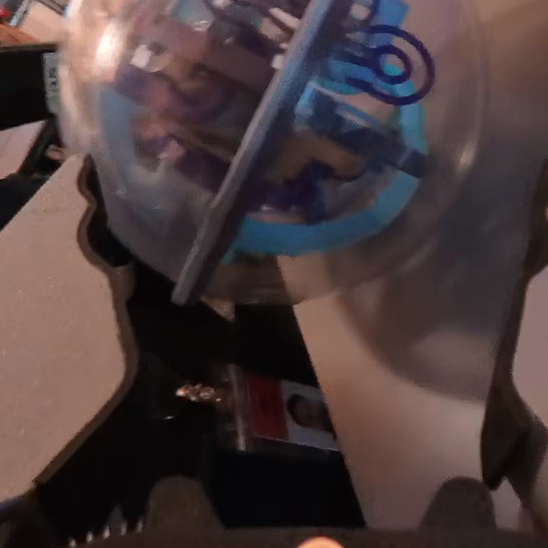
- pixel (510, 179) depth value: 208 millimeters
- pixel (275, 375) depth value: 461 millimeters
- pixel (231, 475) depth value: 401 millimeters
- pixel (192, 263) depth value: 142 millimeters
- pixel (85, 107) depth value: 157 millimeters
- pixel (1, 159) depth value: 757 millimeters
